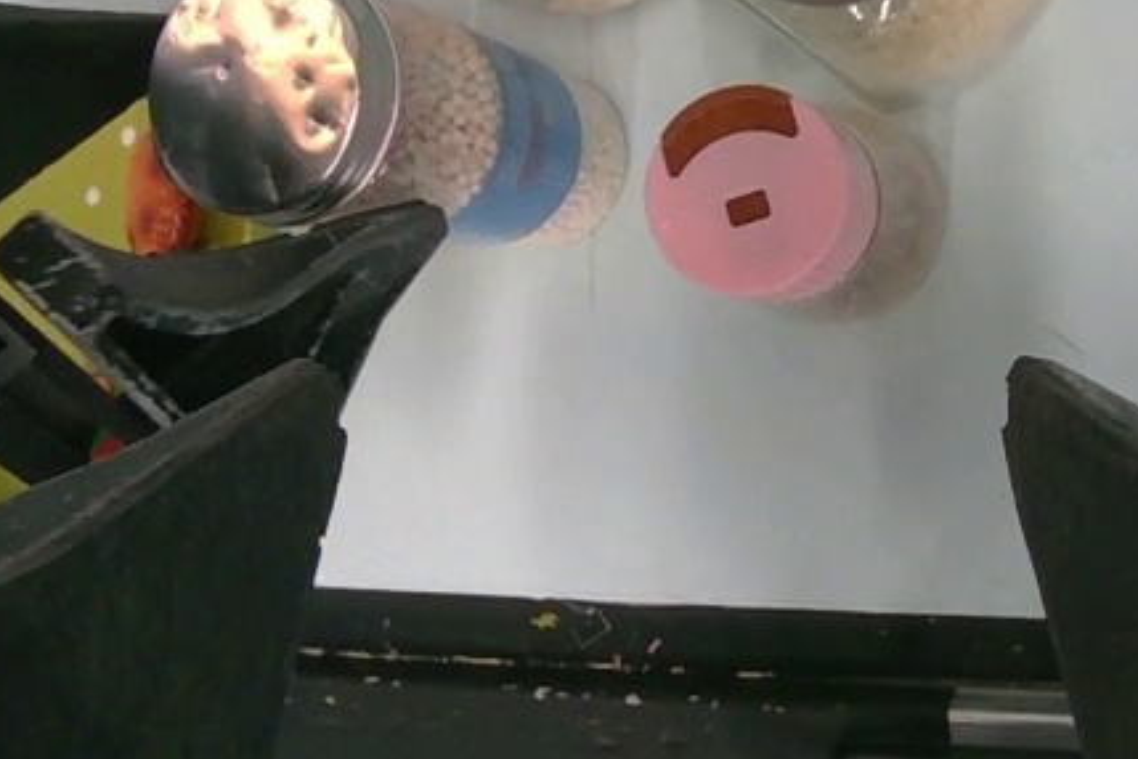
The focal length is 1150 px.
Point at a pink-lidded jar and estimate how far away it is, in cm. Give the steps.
Pixel: (794, 197)
Opposite edges: (771, 304), (818, 105)
Apparent span = sqrt((818 - 771)^2 + (304 - 105)^2) = 204 px
Actual span: about 4.4 cm
Distance = focal length * actual span / apparent span = 1150 * 4.4 / 204 = 24.8 cm
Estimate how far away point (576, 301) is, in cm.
37.9
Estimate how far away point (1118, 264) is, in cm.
32.2
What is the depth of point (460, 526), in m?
0.392
